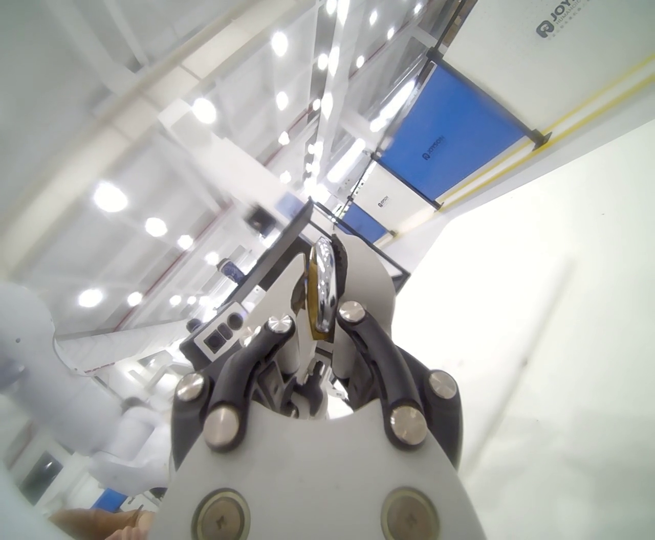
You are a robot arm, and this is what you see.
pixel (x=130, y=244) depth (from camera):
4.28 m.
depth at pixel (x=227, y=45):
2.81 m.
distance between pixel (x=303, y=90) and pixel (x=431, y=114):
3.64 m.
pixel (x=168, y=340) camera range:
6.04 m.
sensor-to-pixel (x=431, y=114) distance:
2.21 m.
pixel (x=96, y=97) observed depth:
2.64 m.
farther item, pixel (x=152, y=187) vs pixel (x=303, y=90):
Pixel (x=303, y=90).
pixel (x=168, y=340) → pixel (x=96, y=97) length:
5.38 m.
